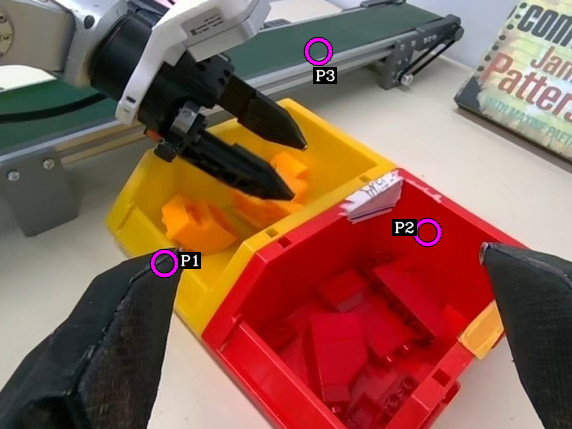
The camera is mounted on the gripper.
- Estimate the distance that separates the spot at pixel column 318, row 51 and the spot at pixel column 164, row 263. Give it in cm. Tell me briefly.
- Straight line: 43.8cm.
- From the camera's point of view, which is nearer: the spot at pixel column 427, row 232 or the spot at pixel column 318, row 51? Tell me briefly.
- The spot at pixel column 427, row 232 is closest.
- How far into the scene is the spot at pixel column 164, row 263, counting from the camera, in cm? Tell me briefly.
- Estimated at 9.0cm.
